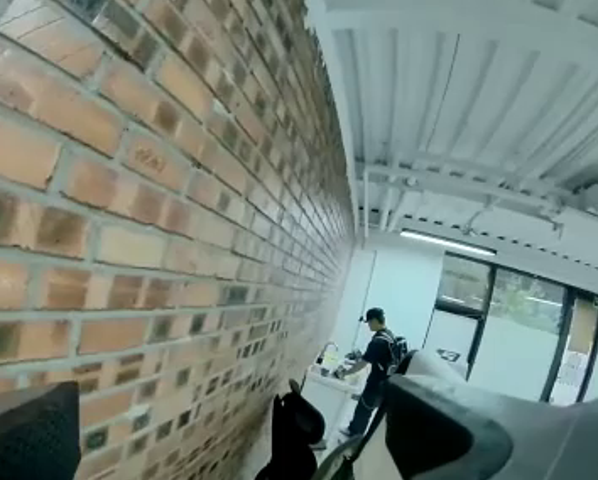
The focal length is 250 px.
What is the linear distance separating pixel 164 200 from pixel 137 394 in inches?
12.60

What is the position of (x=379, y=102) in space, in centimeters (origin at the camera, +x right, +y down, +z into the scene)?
(60.6, -98.1, 177.4)

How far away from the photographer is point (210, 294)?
479 millimetres

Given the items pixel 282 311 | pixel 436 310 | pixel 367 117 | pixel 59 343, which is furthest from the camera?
pixel 436 310

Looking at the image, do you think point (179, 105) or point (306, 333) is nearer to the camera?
point (179, 105)

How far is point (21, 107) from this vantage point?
0.415 feet

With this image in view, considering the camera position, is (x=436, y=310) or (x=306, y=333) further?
(x=436, y=310)

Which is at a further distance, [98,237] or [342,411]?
[342,411]

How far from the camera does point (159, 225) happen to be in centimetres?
32.1

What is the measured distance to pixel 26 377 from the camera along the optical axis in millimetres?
148

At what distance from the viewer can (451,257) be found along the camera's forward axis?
4.222 m

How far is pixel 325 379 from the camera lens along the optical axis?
2.102 metres

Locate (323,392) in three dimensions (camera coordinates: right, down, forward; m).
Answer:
(0.266, 1.328, 2.066)

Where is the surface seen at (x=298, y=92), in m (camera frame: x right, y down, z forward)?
(0.013, -0.443, 0.729)

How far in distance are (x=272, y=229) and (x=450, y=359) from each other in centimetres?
53.5

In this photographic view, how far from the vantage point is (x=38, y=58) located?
0.418ft

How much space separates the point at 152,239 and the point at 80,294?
0.125 metres

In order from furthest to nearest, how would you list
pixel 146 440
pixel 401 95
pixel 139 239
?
pixel 401 95
pixel 146 440
pixel 139 239

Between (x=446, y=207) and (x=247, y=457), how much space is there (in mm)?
3428

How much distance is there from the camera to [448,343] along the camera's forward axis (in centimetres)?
405.4

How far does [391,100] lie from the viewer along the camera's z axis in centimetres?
172.2

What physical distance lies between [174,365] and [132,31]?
52.7 centimetres
